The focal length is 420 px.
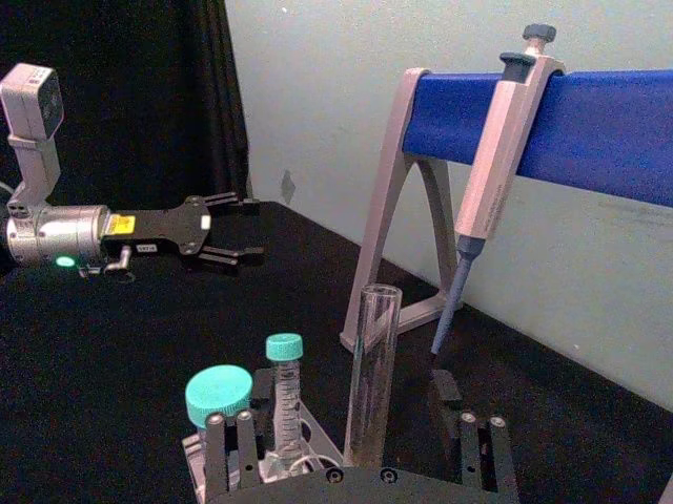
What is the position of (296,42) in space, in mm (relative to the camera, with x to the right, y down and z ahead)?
(-65, -362, 709)

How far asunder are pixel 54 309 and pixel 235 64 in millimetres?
672

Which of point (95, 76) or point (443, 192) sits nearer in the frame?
point (443, 192)

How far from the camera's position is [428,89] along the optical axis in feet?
1.15

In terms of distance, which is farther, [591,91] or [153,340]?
[153,340]

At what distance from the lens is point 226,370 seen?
22.2 centimetres

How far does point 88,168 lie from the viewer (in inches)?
35.24

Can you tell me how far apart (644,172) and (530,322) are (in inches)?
10.21

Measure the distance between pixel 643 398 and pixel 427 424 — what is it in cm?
19.3

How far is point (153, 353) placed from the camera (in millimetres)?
434

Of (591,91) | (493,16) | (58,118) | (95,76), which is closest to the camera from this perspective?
(591,91)

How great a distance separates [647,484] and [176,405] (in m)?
0.37

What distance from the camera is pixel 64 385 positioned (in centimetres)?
38.7

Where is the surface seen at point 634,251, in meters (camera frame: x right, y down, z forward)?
(0.252, -0.001, 0.343)

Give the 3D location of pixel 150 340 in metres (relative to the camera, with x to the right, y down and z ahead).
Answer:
(-0.202, 0.098, 0.454)

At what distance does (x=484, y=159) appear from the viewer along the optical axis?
0.27 m

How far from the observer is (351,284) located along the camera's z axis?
22.40 inches

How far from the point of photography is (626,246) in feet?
1.14

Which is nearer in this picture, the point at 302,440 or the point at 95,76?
the point at 302,440

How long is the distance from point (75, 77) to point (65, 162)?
0.573ft

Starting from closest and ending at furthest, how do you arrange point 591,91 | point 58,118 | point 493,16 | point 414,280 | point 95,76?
point 591,91
point 58,118
point 493,16
point 414,280
point 95,76

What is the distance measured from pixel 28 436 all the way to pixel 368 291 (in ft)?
1.09

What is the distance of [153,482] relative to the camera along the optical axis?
291 millimetres
